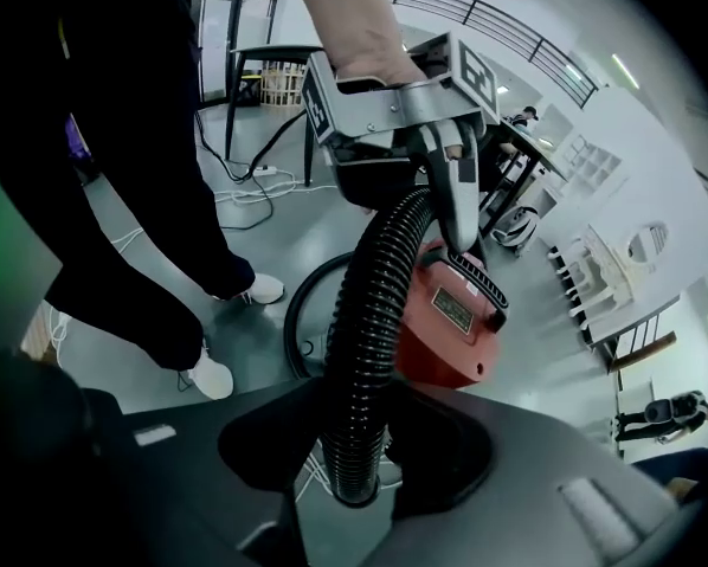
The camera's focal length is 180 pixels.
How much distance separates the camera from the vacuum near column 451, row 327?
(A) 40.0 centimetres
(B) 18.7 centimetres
B
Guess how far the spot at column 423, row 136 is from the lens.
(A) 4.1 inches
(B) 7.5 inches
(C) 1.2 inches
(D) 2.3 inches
A
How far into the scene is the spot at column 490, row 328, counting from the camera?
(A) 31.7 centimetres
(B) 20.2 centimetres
B
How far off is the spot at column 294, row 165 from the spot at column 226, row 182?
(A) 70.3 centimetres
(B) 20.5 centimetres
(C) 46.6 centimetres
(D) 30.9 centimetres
C
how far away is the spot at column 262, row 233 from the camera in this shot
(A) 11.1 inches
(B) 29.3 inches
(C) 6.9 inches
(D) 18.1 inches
B
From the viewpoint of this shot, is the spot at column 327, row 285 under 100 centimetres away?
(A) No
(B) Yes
B
